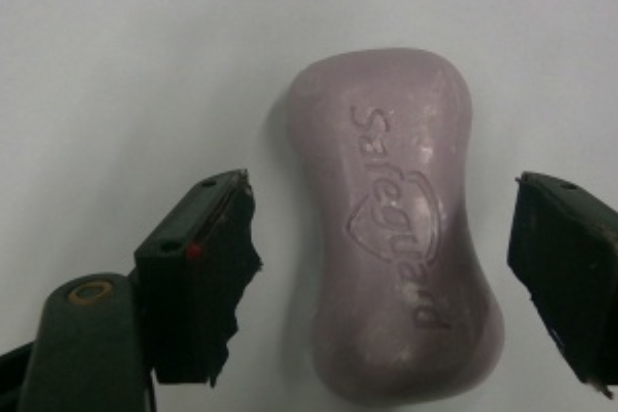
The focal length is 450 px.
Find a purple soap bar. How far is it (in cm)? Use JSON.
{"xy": [406, 336], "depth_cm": 10.6}
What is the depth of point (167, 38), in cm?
14.4
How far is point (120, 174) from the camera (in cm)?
14.0
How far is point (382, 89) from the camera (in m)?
0.11
